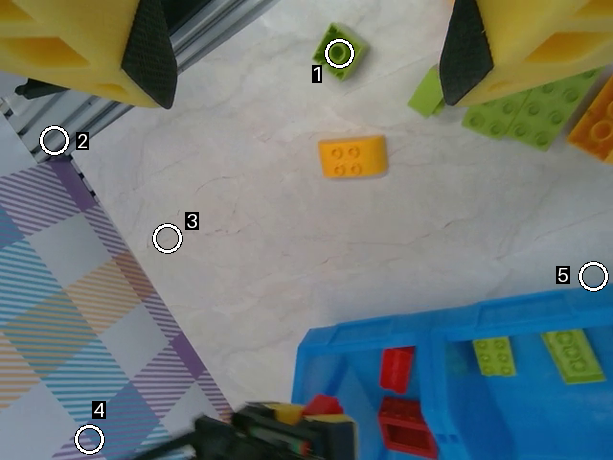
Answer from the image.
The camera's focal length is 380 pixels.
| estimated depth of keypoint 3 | 51.3 centimetres |
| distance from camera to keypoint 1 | 30.1 centimetres |
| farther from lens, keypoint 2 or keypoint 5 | Keypoint 2 |
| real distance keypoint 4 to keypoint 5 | 64.1 centimetres |
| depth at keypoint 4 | 52.3 centimetres |
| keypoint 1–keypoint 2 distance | 44.0 centimetres |
